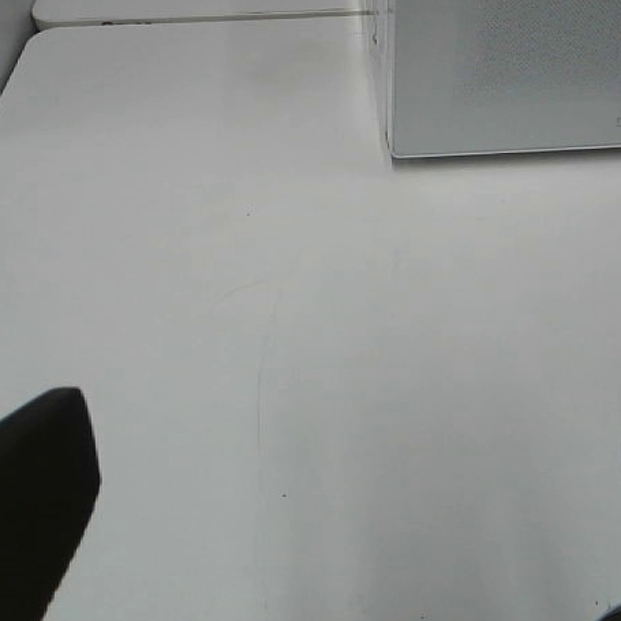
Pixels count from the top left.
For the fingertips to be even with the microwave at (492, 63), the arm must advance 14.9 in.
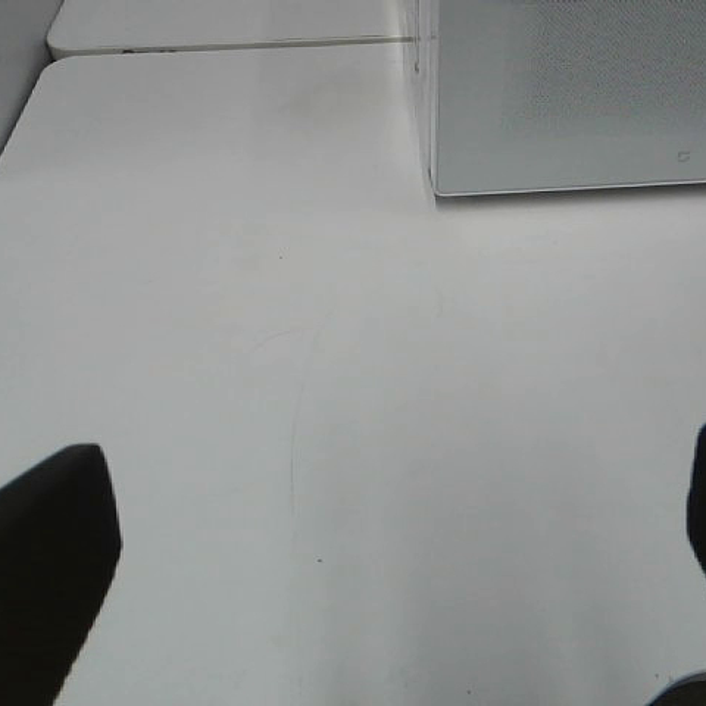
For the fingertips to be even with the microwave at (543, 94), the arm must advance 15.5 in.
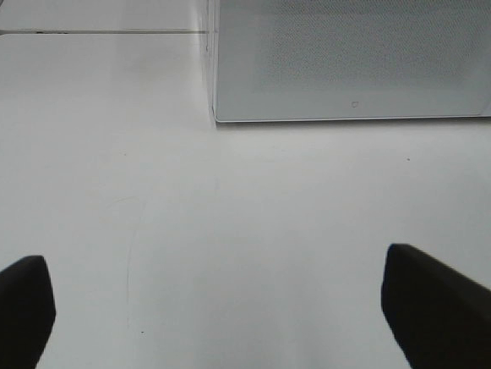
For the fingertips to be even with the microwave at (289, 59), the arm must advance 15.6 in.
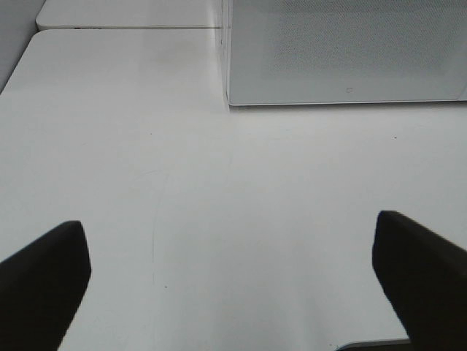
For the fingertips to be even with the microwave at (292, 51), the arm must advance 15.6 in.
